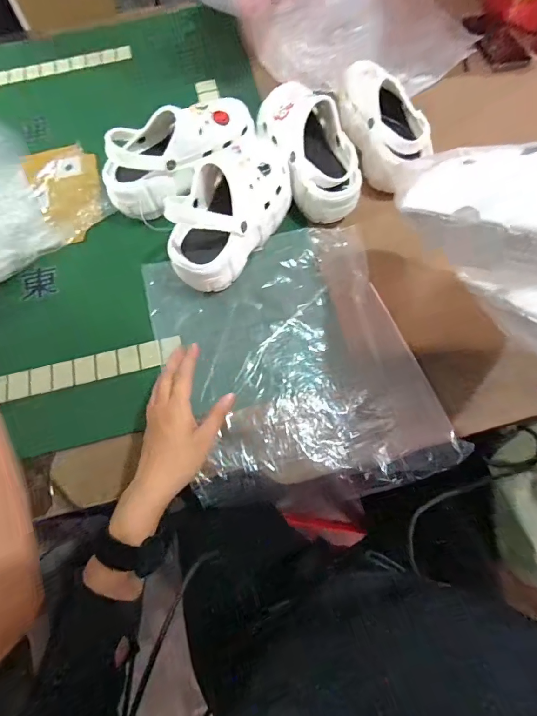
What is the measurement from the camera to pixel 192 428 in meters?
0.364

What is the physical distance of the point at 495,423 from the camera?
1.514ft

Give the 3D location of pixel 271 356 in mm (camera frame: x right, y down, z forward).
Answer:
(4, -2, 510)

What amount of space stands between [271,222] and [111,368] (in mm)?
311

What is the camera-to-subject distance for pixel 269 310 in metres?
0.534

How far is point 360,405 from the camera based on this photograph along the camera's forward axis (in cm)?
50.0

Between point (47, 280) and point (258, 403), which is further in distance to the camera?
point (47, 280)

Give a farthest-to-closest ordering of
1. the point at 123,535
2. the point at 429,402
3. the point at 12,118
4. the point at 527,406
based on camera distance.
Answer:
the point at 12,118
the point at 429,402
the point at 527,406
the point at 123,535

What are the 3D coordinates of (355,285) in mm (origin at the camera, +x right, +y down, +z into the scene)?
(130, -109, 555)

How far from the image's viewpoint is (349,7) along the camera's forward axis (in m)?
0.779

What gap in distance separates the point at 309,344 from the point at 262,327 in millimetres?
72

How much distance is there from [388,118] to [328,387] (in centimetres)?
41.7

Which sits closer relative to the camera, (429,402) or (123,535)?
(123,535)

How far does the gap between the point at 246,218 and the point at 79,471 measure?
0.396 m

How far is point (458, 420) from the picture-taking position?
51.8 centimetres

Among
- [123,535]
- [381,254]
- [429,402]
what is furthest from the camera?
[381,254]

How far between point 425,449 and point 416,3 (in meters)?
0.886

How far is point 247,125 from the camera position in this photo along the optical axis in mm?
580

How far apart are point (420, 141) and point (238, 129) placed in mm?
273

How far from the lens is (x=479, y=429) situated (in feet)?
1.568

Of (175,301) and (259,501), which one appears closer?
(259,501)

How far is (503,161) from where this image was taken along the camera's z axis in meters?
0.333

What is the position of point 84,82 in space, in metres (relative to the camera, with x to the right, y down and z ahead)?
(-0.424, -0.636, 0.852)
